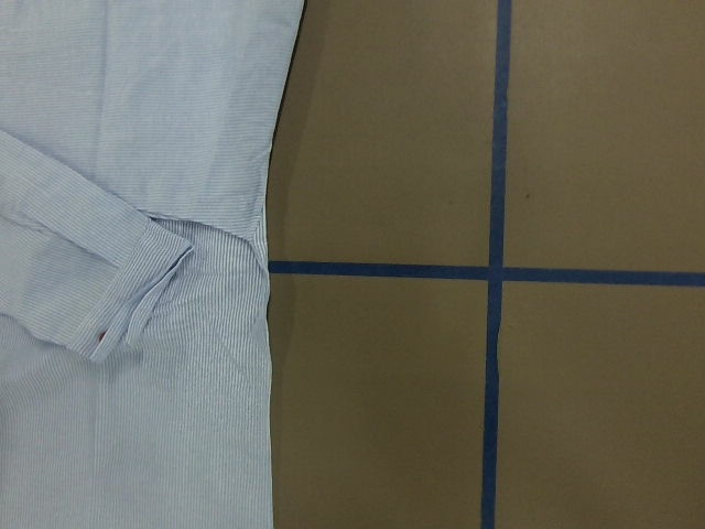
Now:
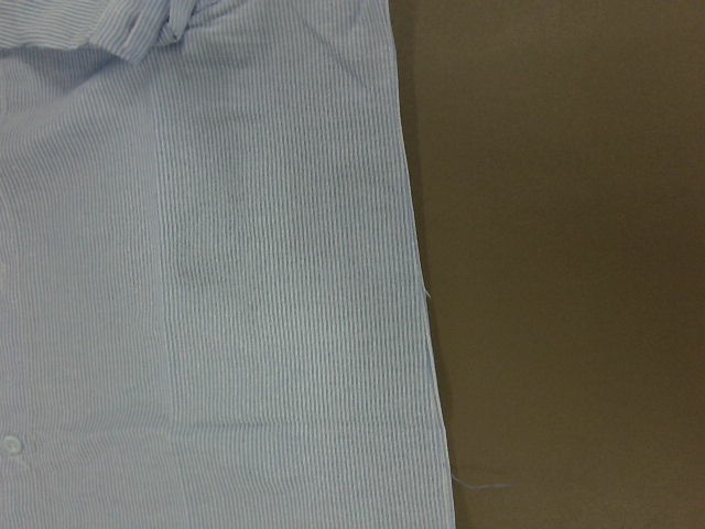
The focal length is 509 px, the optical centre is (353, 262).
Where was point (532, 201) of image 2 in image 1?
[353, 487]
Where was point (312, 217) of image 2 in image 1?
[201, 473]
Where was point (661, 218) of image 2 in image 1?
[436, 516]
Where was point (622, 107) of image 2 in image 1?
[419, 433]
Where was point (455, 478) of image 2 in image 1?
out of view
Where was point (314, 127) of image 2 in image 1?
[210, 408]
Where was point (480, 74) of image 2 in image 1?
[328, 391]
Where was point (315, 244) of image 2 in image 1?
[201, 493]
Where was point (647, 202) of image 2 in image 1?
[428, 502]
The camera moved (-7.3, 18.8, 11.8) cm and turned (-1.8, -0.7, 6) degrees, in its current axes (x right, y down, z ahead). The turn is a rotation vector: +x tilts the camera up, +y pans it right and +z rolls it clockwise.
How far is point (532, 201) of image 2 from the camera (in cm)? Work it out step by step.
In image 1: (353, 487)
Lens distortion: small
Without the rotation = (353, 487) rotated by (1.8, 0.7, -6) degrees = (382, 467)
Shift in y = 467 - 201 = 266 px
Pixels from centre = 467 - 262 = 205 px
Depth = (focal length · move down - pixels from centre · move ahead) / shift = (509 · 18.8 - 205 · 11.8) / 266 = (9569.2 - 2419) / 266 = 7150.2 / 266 = 26.9 cm
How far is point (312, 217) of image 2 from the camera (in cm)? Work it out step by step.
In image 1: (201, 473)
Lens distortion: small
Without the rotation = (201, 473) rotated by (1.8, 0.7, -6) degrees = (231, 468)
Shift in y = 468 - 217 = 251 px
Pixels from centre = 468 - 262 = 206 px
Depth = (focal length · move down - pixels from centre · move ahead) / shift = (509 · 18.8 - 206 · 11.8) / 251 = (9569.2 - 2430.8) / 251 = 7138.4 / 251 = 28.4 cm
